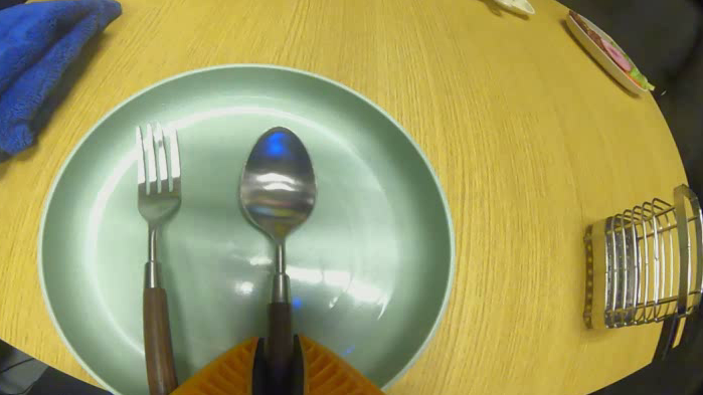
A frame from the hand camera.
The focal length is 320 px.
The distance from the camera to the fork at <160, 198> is 14.1 cm.
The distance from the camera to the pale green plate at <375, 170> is 17.9 cm.
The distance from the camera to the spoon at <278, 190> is 15.3 cm.
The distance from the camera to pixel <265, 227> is 15.0 cm.
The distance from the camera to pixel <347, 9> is 25.2 cm.
